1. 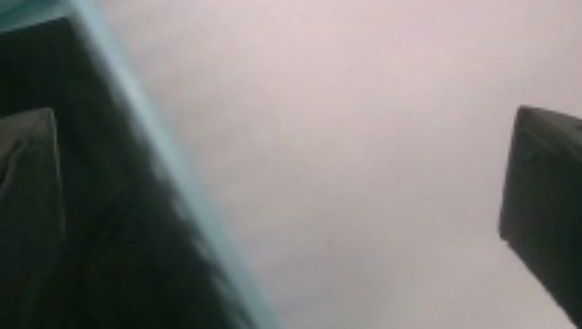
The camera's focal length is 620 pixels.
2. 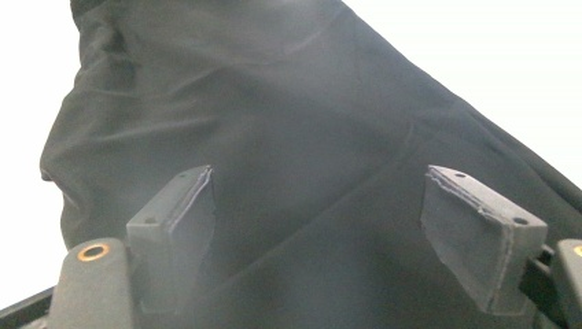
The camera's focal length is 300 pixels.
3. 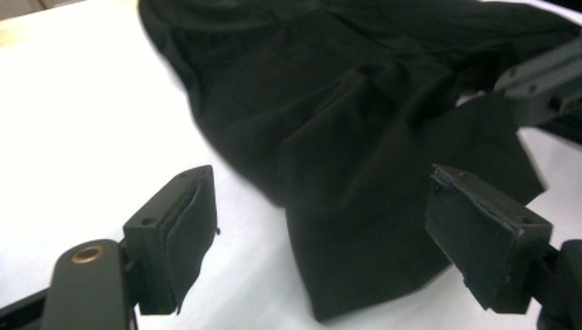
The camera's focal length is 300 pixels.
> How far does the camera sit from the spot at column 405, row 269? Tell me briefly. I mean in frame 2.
12.3 cm, roughly.
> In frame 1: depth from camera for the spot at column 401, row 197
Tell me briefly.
Depth: 27.4 cm.
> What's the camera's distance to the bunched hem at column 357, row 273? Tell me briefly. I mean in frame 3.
Roughly 12.7 cm.
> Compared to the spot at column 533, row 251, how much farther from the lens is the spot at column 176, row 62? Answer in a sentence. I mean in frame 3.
My estimate is 17.0 cm.
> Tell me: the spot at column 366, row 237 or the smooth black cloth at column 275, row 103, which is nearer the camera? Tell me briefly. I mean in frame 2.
Closer: the spot at column 366, row 237
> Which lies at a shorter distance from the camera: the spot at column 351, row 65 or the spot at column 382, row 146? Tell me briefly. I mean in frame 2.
Closer: the spot at column 382, row 146
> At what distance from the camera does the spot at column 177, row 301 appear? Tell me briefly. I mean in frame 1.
Looks like 23.6 cm.
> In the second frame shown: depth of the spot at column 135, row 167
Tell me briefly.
About 16.5 cm.
